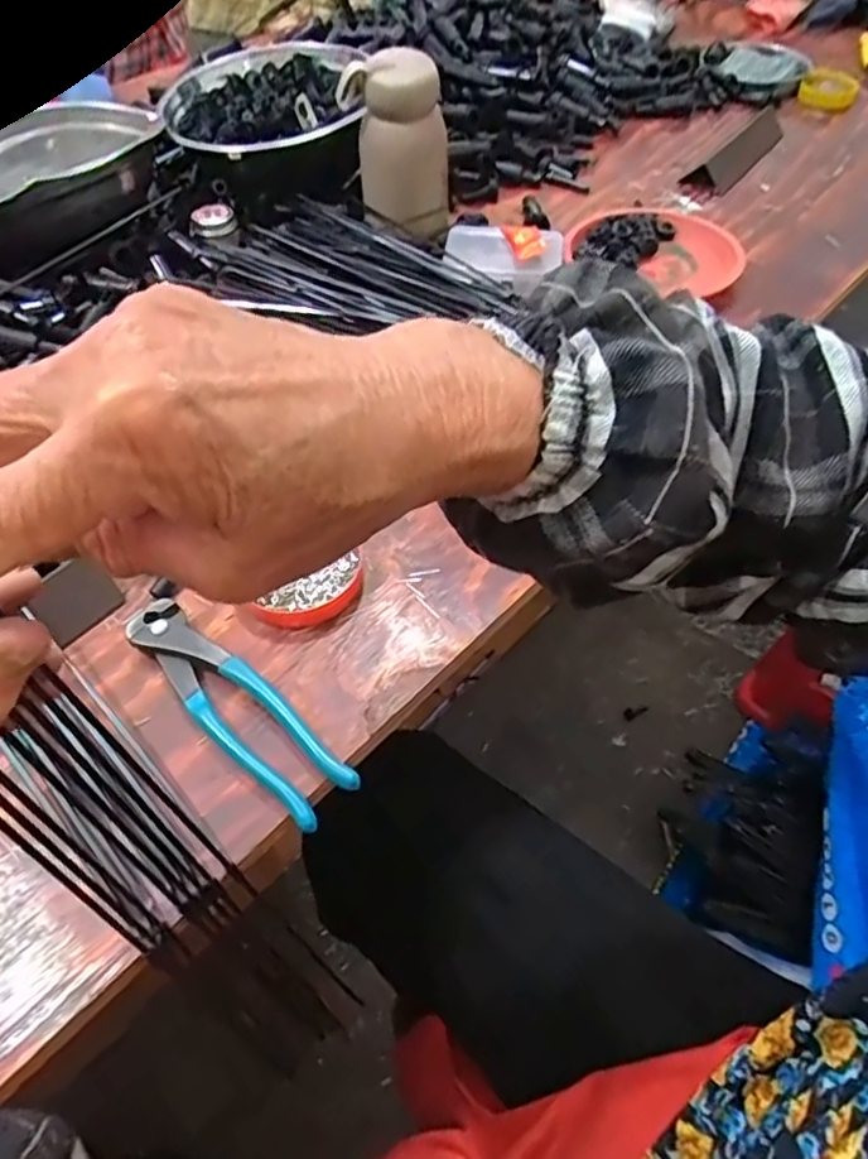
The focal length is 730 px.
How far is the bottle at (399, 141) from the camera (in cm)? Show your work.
Edge pixels: (391, 47), (417, 237)
Real size across the view ≈ 16.8 cm
Size in the image = √((417 - 391)² + (237 - 47)²) = 192 px
Depth = focal length × real size / size in the image = 730 × 16.8 / 192 = 63.9 cm
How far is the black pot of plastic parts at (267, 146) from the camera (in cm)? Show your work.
Edge pixels: (159, 112), (364, 112)
Real size across the view ≈ 19.9 cm
Size in the image = 364 - 159 = 205 px
Depth = focal length × real size / size in the image = 730 × 19.9 / 205 = 70.9 cm
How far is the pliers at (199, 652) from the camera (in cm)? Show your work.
Edge pixels: (125, 626), (317, 821)
Real size across the view ≈ 14.9 cm
Size in the image = √((317 - 125)² + (821 - 626)²) = 274 px
Depth = focal length × real size / size in the image = 730 × 14.9 / 274 = 39.7 cm
